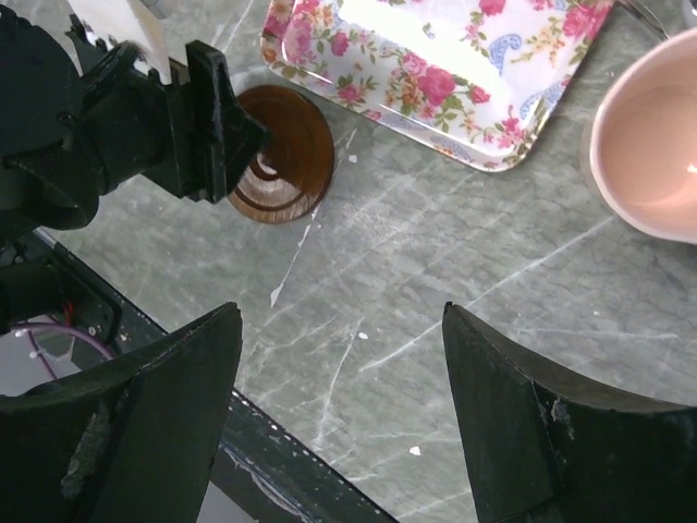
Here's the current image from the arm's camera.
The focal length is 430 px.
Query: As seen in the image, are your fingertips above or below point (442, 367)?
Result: above
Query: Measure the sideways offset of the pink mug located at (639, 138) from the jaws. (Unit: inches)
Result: right: 7 in
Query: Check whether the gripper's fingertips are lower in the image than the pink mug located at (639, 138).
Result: yes
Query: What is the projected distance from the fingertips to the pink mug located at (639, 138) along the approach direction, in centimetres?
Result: 13 cm
